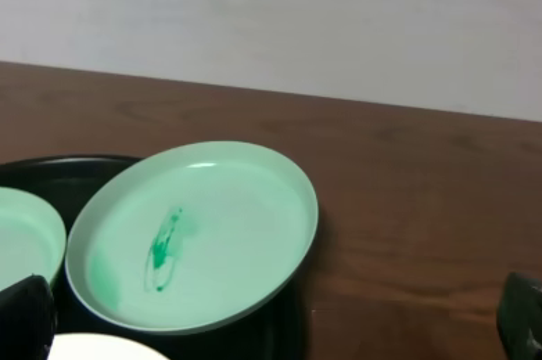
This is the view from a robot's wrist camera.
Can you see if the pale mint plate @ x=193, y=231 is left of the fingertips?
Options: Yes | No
Yes
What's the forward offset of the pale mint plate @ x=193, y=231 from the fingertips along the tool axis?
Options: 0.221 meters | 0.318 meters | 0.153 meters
0.221 meters
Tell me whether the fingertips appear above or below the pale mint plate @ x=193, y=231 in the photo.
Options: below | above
below
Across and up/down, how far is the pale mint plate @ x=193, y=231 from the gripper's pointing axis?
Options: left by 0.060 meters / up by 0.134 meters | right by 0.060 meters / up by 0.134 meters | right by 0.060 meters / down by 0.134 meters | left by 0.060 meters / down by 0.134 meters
left by 0.060 meters / down by 0.134 meters
